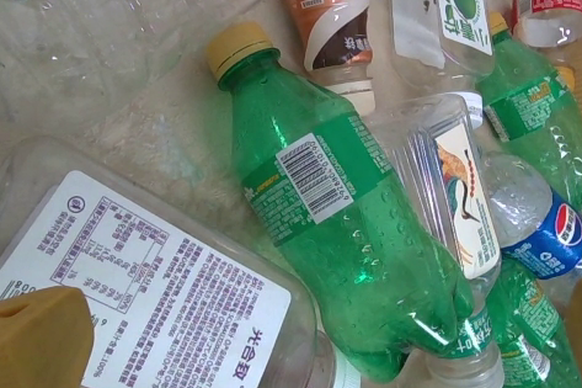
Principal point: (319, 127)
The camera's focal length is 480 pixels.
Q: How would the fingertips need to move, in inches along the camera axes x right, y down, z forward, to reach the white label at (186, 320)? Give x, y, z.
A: (-1.8, 1.2, 2.6)
